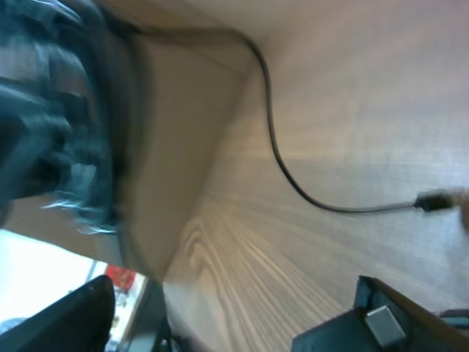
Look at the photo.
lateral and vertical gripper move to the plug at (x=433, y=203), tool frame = right: 0.134 m and down: 0.038 m
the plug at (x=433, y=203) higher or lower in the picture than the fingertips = higher
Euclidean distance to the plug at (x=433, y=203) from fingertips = 0.183 m
